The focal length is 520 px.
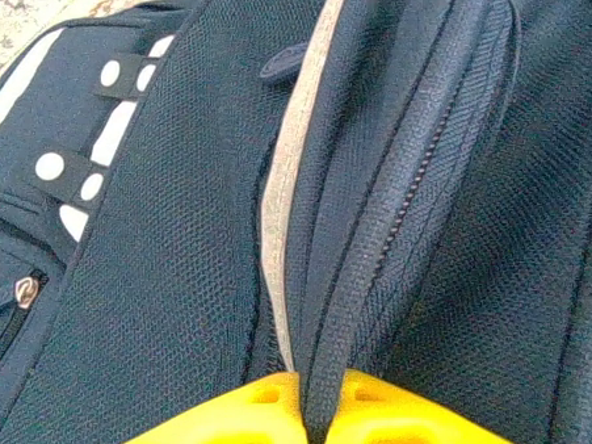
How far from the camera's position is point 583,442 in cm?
8.4

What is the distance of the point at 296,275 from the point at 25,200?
22.9cm

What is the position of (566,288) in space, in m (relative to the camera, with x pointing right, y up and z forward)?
(0.050, -0.012, 0.093)

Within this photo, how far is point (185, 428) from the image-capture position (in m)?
0.07

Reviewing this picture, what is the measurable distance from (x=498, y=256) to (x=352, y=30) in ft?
0.18

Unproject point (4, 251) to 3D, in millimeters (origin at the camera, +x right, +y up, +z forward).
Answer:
(-160, -16, 284)

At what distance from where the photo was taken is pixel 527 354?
0.307 ft

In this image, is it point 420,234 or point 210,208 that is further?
point 210,208

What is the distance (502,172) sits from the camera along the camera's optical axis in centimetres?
11.2

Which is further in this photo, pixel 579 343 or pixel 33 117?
pixel 33 117

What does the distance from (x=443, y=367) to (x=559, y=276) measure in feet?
0.09

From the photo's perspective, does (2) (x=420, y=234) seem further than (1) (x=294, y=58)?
No

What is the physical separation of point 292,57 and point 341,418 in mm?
94

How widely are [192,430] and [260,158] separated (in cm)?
7.7

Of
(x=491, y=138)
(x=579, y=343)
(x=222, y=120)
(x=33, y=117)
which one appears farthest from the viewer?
(x=33, y=117)

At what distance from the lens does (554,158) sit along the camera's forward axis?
0.347 ft

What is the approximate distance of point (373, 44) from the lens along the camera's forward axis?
108mm

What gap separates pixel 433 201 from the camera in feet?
0.32

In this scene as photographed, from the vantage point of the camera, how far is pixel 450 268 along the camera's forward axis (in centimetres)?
10.9

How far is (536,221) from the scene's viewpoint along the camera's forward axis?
0.338ft

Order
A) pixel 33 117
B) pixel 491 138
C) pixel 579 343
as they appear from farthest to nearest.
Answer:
pixel 33 117
pixel 491 138
pixel 579 343

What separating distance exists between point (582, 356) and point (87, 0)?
1.535ft

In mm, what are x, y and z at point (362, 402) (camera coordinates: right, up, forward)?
(10, -27, 78)
